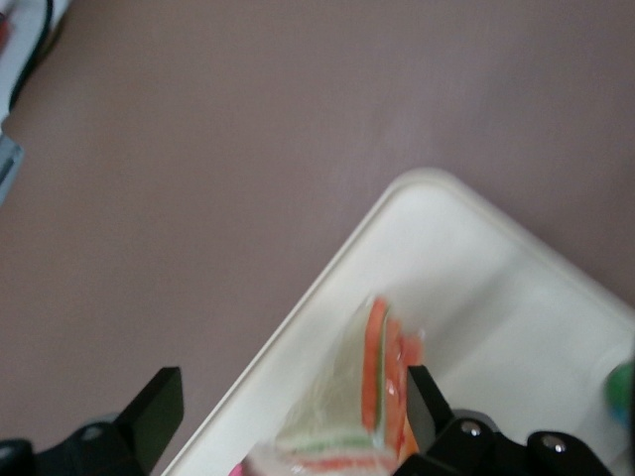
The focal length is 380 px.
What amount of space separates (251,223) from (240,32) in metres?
0.157

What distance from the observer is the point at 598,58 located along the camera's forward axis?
0.261m

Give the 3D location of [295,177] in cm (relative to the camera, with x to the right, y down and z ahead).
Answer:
(-2.1, -5.0, 30.8)

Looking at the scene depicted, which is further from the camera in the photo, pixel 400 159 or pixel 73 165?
pixel 73 165

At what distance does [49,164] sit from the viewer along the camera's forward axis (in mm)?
354

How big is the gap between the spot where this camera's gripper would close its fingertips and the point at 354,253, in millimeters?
154

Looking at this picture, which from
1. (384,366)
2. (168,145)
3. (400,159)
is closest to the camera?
(384,366)

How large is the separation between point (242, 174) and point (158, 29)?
0.485 ft

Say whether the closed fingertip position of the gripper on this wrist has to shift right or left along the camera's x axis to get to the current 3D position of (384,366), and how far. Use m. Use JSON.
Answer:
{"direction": "right", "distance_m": 0.054}

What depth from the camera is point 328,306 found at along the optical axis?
0.305m

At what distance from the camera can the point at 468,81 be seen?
0.914 feet

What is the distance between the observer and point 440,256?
28.6 centimetres

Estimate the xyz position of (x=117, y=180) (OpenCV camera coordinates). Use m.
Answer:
(-0.183, -0.052, 0.340)

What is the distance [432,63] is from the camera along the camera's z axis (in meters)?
0.283

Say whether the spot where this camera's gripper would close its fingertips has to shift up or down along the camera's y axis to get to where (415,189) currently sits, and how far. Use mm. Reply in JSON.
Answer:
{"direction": "up", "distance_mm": 90}

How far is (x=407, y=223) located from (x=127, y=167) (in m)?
0.248

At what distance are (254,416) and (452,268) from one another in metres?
0.204

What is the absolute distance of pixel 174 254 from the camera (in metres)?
0.332

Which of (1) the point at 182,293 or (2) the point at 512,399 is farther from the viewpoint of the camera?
(1) the point at 182,293

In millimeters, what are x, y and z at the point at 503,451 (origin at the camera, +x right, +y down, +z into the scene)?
(44, 52, 92)

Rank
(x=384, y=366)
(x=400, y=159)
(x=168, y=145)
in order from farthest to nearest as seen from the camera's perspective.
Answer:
(x=168, y=145), (x=400, y=159), (x=384, y=366)

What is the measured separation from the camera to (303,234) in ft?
1.012

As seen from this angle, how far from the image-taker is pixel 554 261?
0.269 m

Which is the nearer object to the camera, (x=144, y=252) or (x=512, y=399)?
(x=512, y=399)

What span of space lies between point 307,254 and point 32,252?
271 millimetres

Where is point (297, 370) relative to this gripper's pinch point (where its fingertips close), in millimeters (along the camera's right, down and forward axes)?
(-11, 55, 158)

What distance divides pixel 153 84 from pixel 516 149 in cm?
30.0
